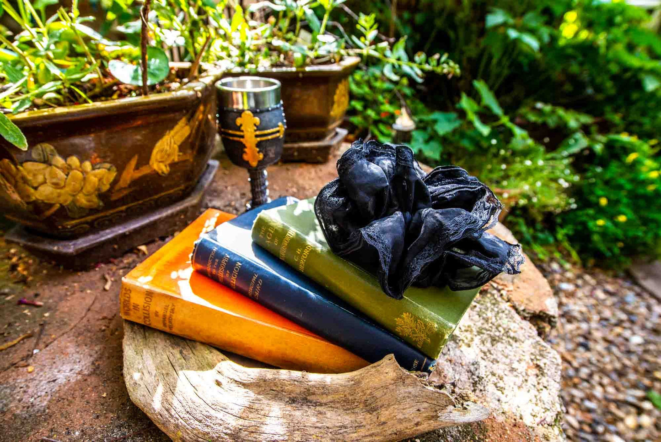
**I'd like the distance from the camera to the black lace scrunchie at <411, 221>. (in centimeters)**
Approximately 31.9 cm

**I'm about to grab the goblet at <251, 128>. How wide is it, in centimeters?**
Approximately 7.1 cm

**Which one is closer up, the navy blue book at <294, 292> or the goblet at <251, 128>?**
The navy blue book

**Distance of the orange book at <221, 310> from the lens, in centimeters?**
Approximately 33.9 cm

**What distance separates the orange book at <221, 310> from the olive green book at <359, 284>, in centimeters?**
Approximately 11.0 cm

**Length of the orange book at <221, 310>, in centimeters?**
Approximately 19.6 cm

